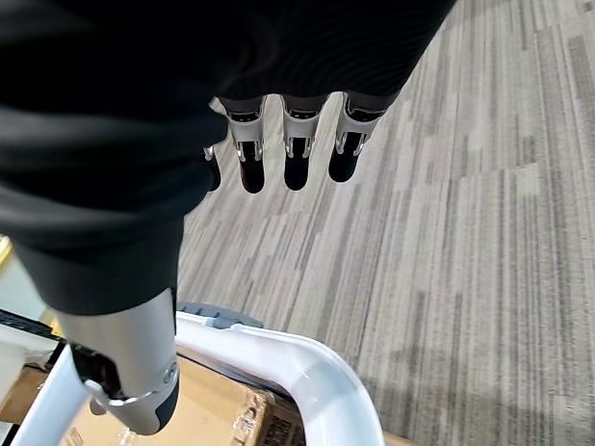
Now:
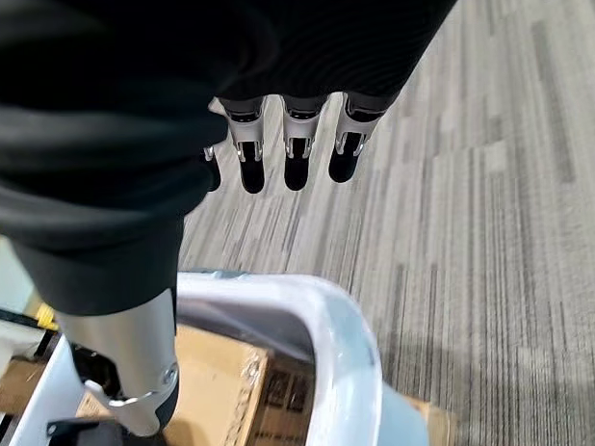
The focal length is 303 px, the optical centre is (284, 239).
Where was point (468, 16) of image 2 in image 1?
[499, 32]
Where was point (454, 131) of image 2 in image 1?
[483, 151]
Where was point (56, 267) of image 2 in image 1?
on the gripper
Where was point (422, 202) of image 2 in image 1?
[446, 226]
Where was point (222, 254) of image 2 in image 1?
[235, 270]
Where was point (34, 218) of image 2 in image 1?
on the gripper
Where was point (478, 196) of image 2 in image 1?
[509, 221]
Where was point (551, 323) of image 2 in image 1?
[591, 370]
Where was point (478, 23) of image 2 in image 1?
[509, 39]
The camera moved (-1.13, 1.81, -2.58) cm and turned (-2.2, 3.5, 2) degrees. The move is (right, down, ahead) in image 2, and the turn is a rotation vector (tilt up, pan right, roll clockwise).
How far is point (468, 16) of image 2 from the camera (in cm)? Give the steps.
Same point in image 1: (499, 32)
Lens distortion: small
Corrected for the turn = (499, 32) rotated by (2.2, -3.5, -2) degrees = (470, 16)
Shift in x = 470 − 468 = 2 px, too small to triangulate
Estimated depth ≈ 82.0 cm
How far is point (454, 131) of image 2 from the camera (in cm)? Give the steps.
Same point in image 1: (483, 151)
Lens distortion: small
Corrected for the turn = (483, 151) rotated by (2.2, -3.5, -2) degrees = (456, 135)
Shift in y = 135 − 131 = 4 px, too small to triangulate
Estimated depth ≈ 68.9 cm
